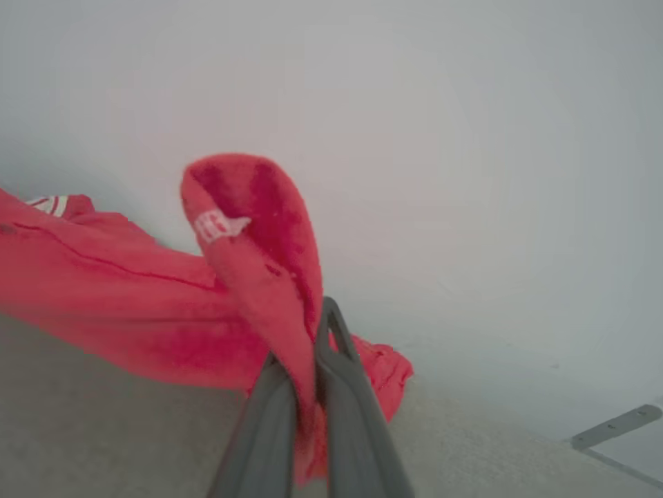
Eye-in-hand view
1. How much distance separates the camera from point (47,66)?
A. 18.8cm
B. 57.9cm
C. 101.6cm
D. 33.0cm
D
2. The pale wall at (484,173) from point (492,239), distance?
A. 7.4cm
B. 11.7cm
A
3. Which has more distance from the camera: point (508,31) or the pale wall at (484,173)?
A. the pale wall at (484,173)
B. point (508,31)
A
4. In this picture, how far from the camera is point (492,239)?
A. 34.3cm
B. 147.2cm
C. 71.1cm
A
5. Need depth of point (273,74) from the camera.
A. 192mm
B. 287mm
B
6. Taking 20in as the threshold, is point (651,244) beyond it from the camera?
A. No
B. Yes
A
